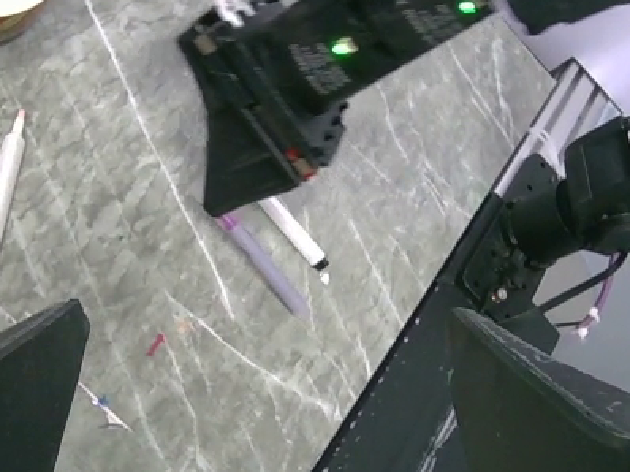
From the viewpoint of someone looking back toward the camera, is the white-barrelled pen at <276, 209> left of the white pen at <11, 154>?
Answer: Yes
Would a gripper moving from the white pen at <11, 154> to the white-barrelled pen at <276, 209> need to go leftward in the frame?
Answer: No
